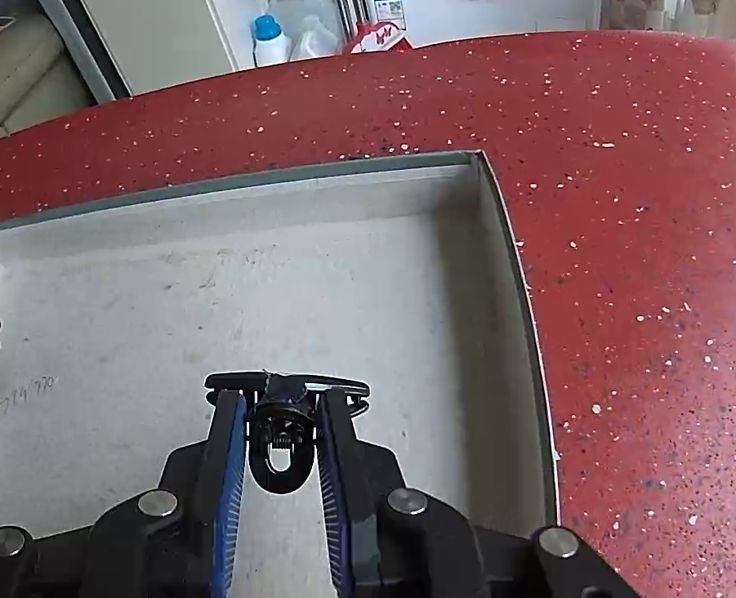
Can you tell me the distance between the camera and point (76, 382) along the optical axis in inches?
7.87

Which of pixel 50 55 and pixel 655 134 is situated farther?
pixel 50 55

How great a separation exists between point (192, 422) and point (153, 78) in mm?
987

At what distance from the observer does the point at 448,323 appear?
19.8 centimetres

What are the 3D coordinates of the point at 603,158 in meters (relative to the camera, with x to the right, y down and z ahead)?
(0.128, -0.071, 0.240)

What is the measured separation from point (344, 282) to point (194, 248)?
0.080m

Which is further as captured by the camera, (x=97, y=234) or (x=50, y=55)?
(x=50, y=55)

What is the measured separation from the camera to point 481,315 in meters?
0.197

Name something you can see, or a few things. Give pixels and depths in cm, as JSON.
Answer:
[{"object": "red desk", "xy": [699, 296], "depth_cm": 19.0}, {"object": "small black hair clip", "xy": [283, 418], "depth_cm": 11.2}]

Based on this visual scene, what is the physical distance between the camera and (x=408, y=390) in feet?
0.605

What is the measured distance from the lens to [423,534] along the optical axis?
0.229ft

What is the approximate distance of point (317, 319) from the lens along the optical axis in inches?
8.12

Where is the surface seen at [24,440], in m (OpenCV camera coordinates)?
(-0.154, 0.068, 0.185)

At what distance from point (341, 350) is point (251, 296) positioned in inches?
1.97

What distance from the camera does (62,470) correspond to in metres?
0.176

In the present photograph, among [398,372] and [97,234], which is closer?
[398,372]

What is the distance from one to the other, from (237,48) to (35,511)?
98.7 cm

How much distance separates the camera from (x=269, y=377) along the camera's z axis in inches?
4.75
